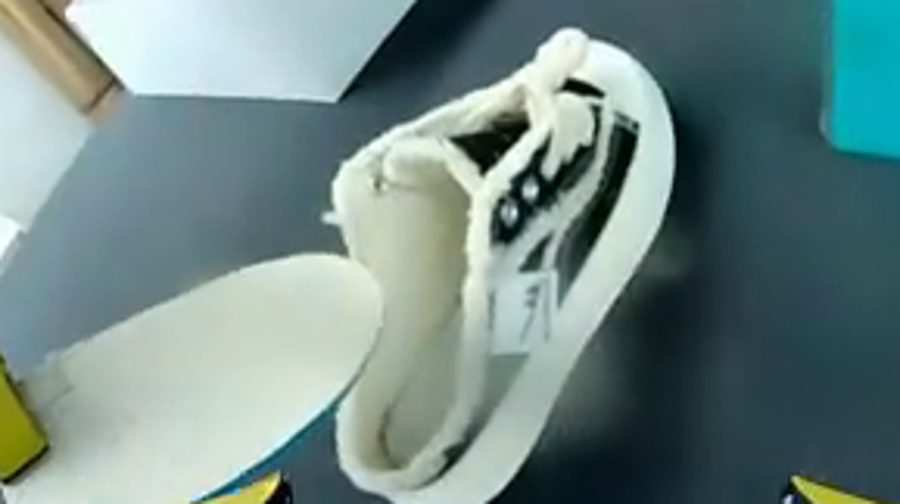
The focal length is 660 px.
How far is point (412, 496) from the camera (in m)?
0.26
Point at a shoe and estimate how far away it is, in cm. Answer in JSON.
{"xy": [499, 216], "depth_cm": 24.9}
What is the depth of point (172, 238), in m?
0.47
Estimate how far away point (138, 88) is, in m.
0.63
